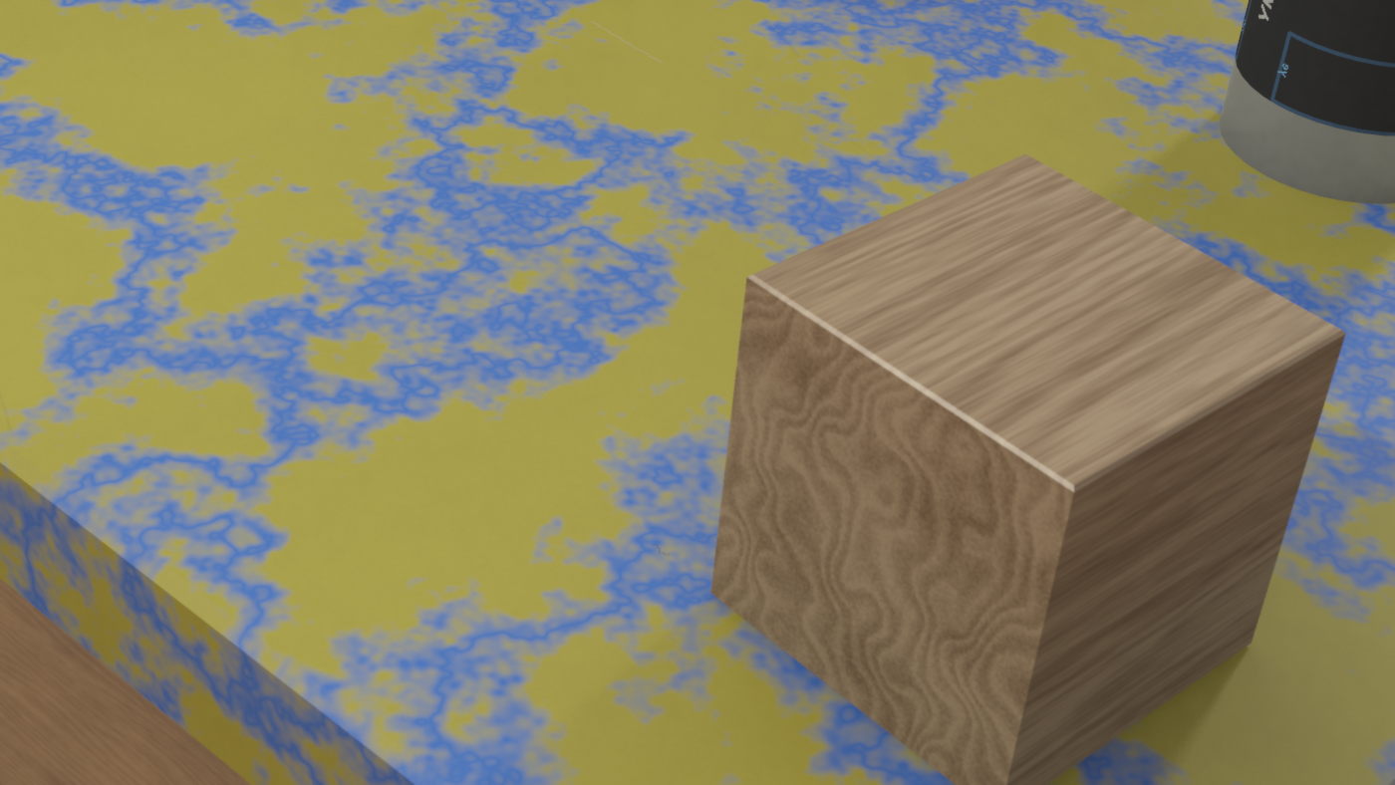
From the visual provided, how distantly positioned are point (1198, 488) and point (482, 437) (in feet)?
0.39

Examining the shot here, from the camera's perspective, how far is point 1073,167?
43.7cm

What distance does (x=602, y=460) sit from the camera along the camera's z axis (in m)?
0.35

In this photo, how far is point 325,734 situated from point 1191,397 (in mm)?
124

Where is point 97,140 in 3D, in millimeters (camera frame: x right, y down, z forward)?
(-111, -46, 415)

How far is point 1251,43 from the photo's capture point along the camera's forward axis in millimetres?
437

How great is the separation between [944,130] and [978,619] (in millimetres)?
180

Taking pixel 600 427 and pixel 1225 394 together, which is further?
pixel 600 427

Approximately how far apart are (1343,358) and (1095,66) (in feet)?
0.35

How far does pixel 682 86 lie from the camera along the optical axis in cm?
45.1

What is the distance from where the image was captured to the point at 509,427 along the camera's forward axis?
356mm

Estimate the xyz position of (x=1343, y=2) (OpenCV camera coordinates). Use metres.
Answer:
(0.119, -0.072, 0.415)

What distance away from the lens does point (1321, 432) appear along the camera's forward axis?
0.37 meters

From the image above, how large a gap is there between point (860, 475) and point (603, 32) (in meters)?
0.20

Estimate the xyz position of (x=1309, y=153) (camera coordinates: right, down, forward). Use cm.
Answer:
(11.7, -4.6, 43.3)

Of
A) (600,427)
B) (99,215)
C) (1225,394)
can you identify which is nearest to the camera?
(1225,394)

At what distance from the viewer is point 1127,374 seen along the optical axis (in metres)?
0.28

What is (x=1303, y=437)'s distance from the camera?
0.30 m

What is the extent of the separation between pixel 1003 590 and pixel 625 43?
21.5 cm

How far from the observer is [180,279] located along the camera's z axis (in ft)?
1.25

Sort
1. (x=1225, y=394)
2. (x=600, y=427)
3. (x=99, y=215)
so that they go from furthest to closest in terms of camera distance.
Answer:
1. (x=99, y=215)
2. (x=600, y=427)
3. (x=1225, y=394)

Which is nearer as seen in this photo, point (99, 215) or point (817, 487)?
point (817, 487)
